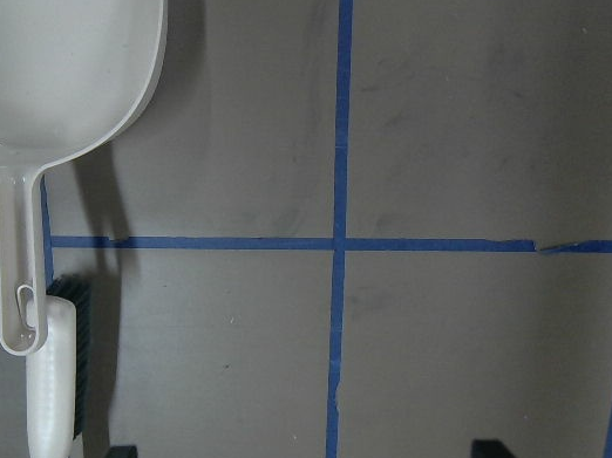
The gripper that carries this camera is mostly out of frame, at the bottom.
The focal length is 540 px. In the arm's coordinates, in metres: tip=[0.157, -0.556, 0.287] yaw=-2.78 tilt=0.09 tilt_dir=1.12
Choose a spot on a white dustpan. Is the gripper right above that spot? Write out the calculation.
White dustpan: at (14, 74)
Where the gripper would land: (301, 273)
Error right in the image ~ -0.222 m
Error up in the image ~ 0.163 m
Image right, in the arm's axes = (cos(yaw), sin(yaw)) = (cos(-2.78), sin(-2.78)) = (-0.935, -0.354)
Image up, in the arm's axes = (-sin(yaw), cos(yaw)) = (0.354, -0.935)
Move = error right * image right + error up * image up = -0.222 * (-0.935, -0.354) + 0.163 * (0.354, -0.935) = (0.265, -0.074) m
Target = tip + move = (0.157, -0.556) + (0.265, -0.074) = (0.422, -0.630) m
Distance to move = sqrt(0.265**2 + (-0.074)**2) = 0.275 m
Lined up (within 0.02 m)? 0.275 >= 0.02, so no
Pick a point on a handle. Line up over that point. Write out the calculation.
Handle: at (19, 240)
Where the gripper would land: (301, 273)
Error right in the image ~ -0.192 m
Error up in the image ~ 0.041 m
Image right, in the arm's axes = (cos(yaw), sin(yaw)) = (cos(-2.78), sin(-2.78)) = (-0.935, -0.354)
Image up, in the arm's axes = (-sin(yaw), cos(yaw)) = (0.354, -0.935)
Move = error right * image right + error up * image up = -0.192 * (-0.935, -0.354) + 0.041 * (0.354, -0.935) = (0.194, 0.030) m
Target = tip + move = (0.157, -0.556) + (0.194, 0.030) = (0.351, -0.526) m
Distance to move = sqrt(0.194**2 + 0.030**2) = 0.196 m
Lined up before the move (within 0.02 m)? 0.196 >= 0.02, so no
